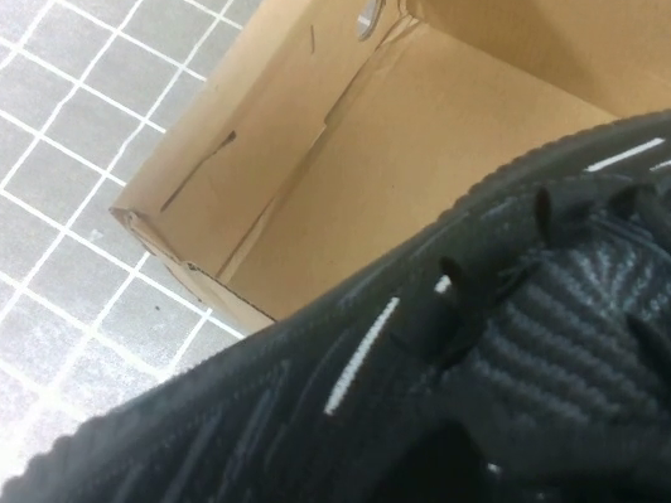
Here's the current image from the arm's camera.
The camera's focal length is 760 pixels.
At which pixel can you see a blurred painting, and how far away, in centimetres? The camera can't see the blurred painting from here.
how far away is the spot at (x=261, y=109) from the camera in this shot 33.9 centimetres.
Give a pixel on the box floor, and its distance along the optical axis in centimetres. (x=360, y=190), 41.6 centimetres
